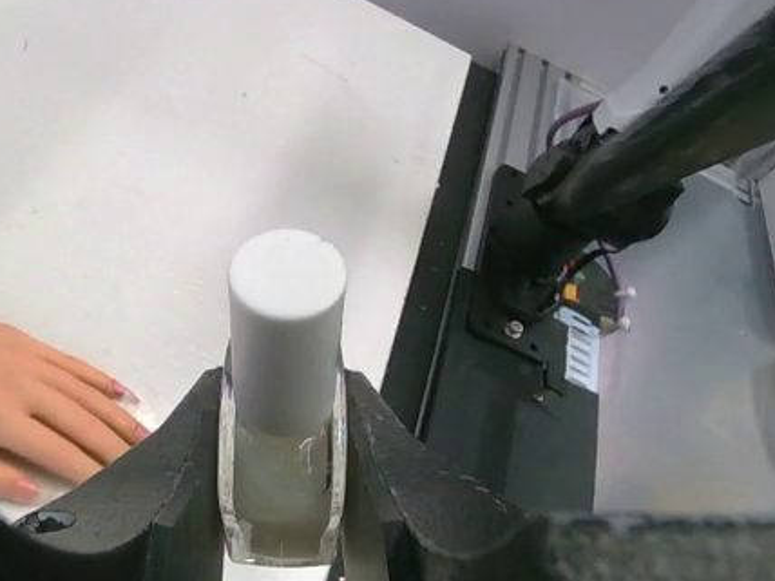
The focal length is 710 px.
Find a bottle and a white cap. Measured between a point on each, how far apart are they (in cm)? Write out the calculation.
Bottle: at (283, 382), depth ~ 9.6 cm
White cap: at (287, 276), depth ~ 8.9 cm
Offset across the image ~ 1.4 cm
Depth offset = 9.6 - 8.9 = 0.7 cm
Straight-line distance = sqrt(offset across the image**2 + depth offset**2) = sqrt(1.4**2 + 0.7**2) = 1.6 cm
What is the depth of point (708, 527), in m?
0.03
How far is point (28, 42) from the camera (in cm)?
54.3
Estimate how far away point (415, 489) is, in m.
0.09
